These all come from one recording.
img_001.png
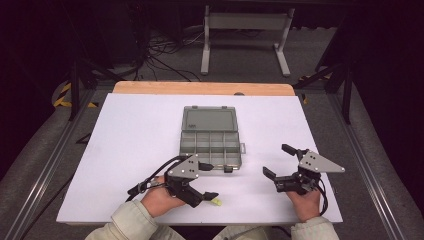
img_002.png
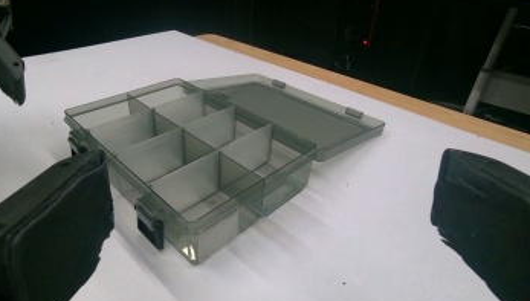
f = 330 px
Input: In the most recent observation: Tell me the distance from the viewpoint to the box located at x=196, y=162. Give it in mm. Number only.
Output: 242
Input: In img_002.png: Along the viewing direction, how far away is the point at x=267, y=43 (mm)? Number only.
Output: 1896
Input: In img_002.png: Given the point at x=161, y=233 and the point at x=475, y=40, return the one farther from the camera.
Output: point at x=475, y=40
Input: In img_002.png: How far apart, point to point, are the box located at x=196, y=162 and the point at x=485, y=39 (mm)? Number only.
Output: 1878
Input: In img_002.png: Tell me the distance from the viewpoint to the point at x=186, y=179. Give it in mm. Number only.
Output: 241
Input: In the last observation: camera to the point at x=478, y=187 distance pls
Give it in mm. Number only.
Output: 76
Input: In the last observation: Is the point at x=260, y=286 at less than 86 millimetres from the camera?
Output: No.
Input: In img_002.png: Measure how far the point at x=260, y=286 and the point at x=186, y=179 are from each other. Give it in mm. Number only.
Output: 89
